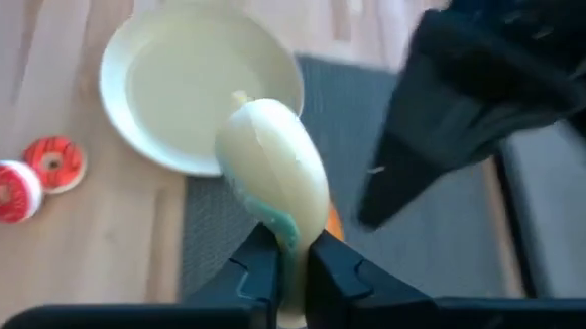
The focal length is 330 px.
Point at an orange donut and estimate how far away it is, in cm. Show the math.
Location: (53, 155)
Edges: (41, 138), (74, 186)
Span in the image = √((74 - 41)² + (186 - 138)²) = 58 px
Actual span ≈ 4.9 cm
Depth = focal length · actual span / span in the image = 330 · 4.9 / 58 = 27.9 cm
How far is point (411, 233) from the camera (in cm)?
35.5
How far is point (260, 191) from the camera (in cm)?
8.9
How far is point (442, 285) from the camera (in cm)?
34.6
